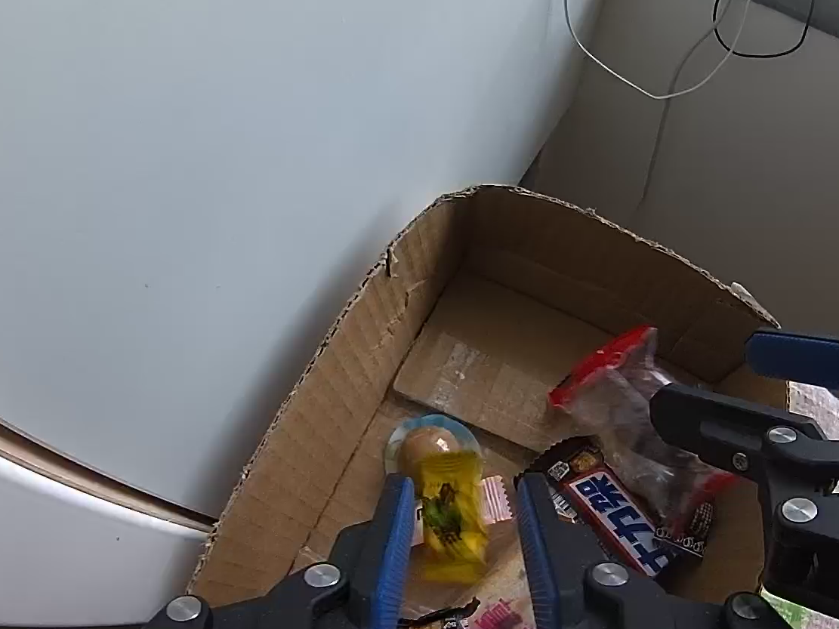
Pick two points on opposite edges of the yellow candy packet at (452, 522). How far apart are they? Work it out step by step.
Physical span ≈ 4.8 cm
Opposite edges: (451, 452), (454, 582)
Apparent span = √((454 − 451)² + (582 − 452)²) = 130 px
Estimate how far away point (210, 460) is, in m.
0.141
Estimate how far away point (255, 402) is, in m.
0.157
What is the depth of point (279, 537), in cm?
15.3
